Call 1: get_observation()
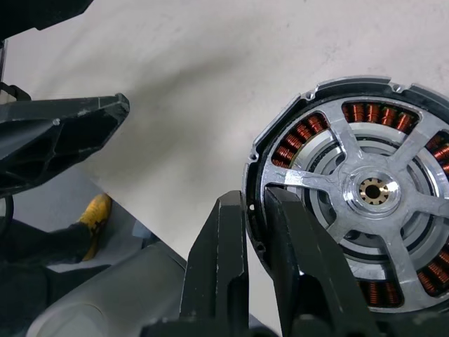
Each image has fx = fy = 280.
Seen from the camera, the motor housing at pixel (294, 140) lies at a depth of 0.100 meters.
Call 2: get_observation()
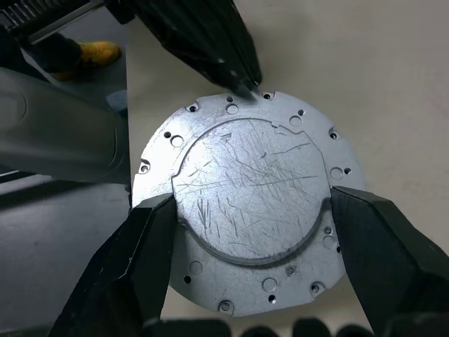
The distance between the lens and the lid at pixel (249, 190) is 0.099 meters.
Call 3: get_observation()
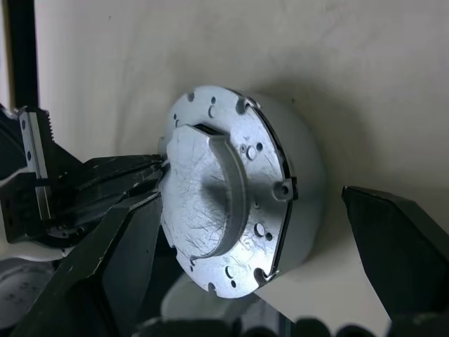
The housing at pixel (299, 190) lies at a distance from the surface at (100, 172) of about 0.103 meters.
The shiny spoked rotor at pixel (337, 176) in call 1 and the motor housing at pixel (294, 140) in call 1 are 0.019 meters apart.
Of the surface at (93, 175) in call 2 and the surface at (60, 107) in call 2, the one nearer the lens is the surface at (60, 107) in call 2.
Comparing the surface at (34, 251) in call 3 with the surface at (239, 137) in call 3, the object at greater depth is the surface at (34, 251) in call 3.
